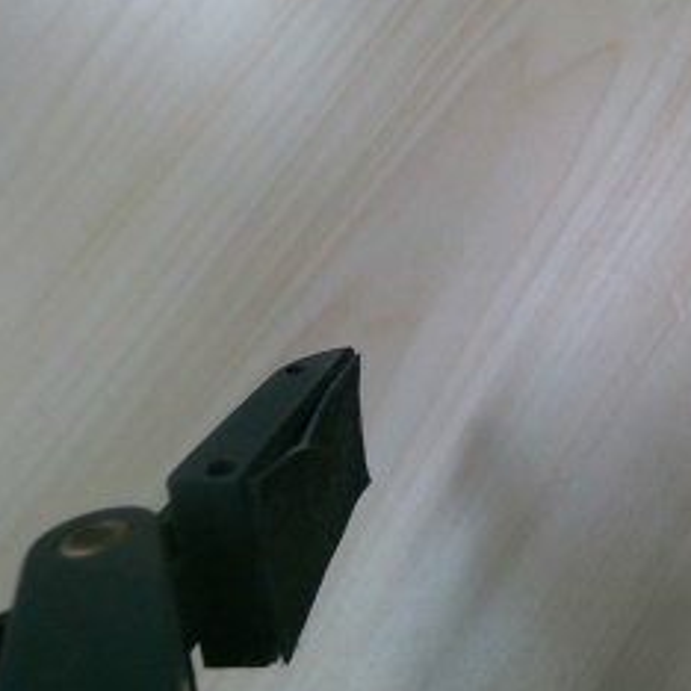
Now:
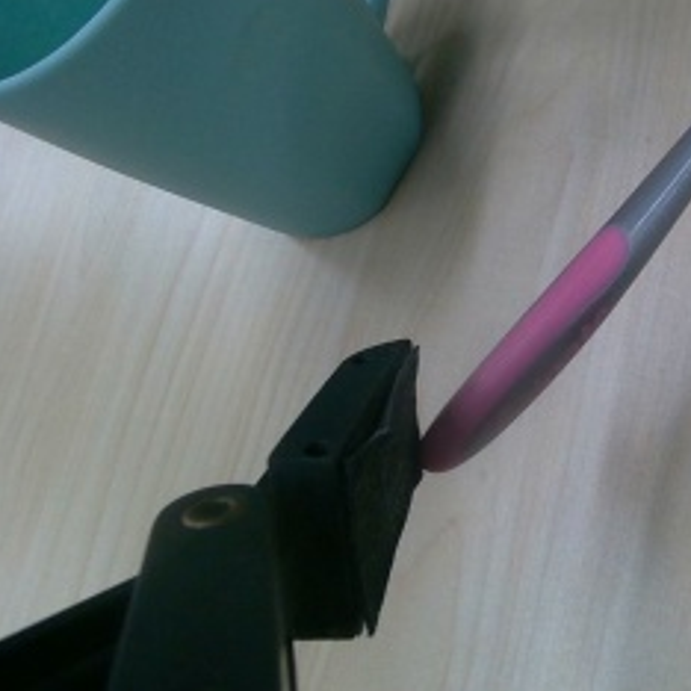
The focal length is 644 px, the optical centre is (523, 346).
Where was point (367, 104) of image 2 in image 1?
out of view
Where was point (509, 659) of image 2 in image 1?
[629, 203]
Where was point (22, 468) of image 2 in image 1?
out of view
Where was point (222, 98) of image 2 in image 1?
out of view
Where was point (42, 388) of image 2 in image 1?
out of view
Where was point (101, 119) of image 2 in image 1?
out of view
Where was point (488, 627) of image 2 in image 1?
[615, 167]
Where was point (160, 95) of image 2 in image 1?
out of view
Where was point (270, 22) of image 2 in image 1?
out of view
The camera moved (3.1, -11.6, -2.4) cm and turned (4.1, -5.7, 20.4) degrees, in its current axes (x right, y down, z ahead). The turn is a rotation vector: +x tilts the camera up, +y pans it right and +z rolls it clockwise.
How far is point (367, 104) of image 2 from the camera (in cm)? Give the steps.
Match in image 1: out of view, so can't triangulate
Depth by eye ~ 18.1 cm
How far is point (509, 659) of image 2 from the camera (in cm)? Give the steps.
Match in image 1: (629, 203)
Lens distortion: small
With the camera's turn undone = (629, 203) rotated by (-4.1, 5.7, -20.4) degrees = (644, 209)
Disparity in y = 209 - 659 = -450 px
Pixels from centre = 209 - 346 = -137 px
Depth = (focal length * move down - pixels from centre * move ahead) / disparity = (644 * (-11.6) - (-137) * (-2.4)) / (-450) = (-7470.4 - 328.8) / (-450) = -7799.2 / (-450) = 17.3 cm
